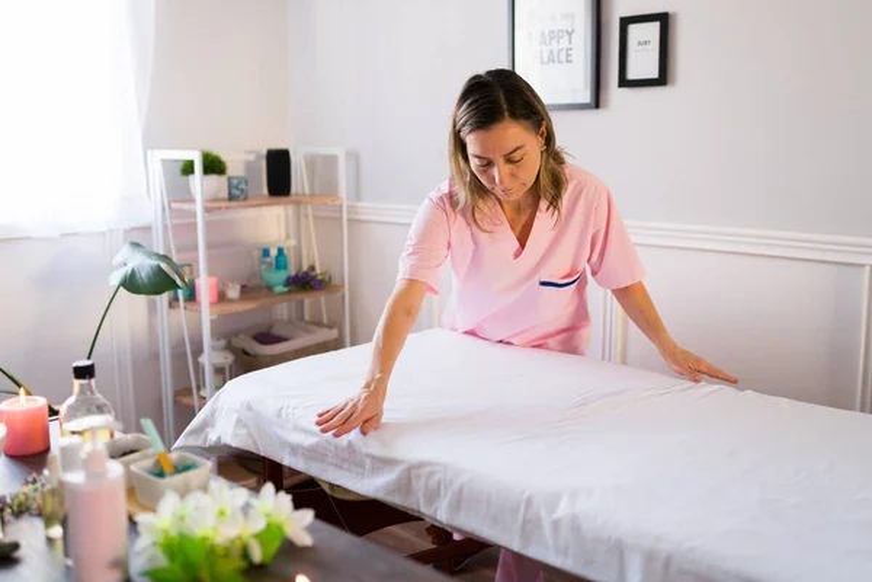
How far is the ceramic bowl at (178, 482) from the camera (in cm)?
122.1
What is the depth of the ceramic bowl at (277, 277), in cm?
308.6
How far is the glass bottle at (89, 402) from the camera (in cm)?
134.8
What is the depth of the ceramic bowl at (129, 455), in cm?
135.6
